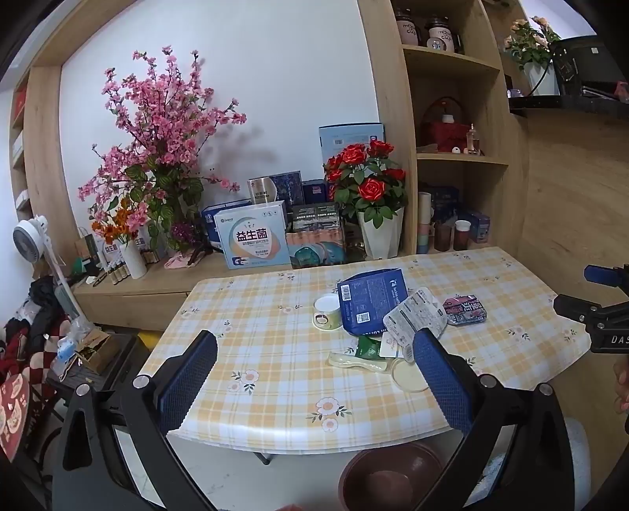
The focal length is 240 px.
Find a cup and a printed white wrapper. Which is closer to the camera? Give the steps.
Cup: at (326, 316), depth ≈ 53.4 cm
Printed white wrapper: at (420, 311), depth ≈ 46.0 cm
Depths: 46.0 < 53.4
Closer to the camera: printed white wrapper
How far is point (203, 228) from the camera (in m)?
1.086
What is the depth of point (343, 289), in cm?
54.7
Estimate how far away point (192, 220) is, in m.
1.055
